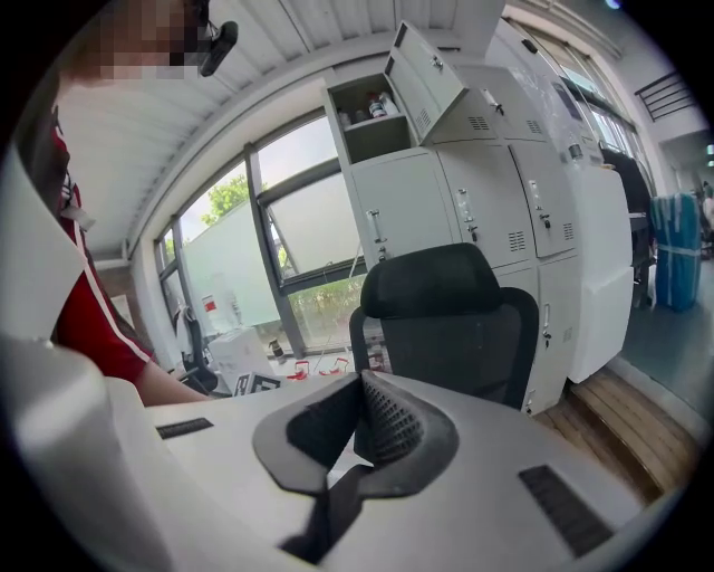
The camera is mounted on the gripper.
distance from camera to point (302, 180) in metres? Return JSON.
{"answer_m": 1.255}
At which pixel can you see a chair, and how far away, in metres? Return JSON.
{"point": [446, 325], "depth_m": 0.417}
dist point (404, 246) to point (341, 325) in metres? Return JSON.
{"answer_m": 1.131}
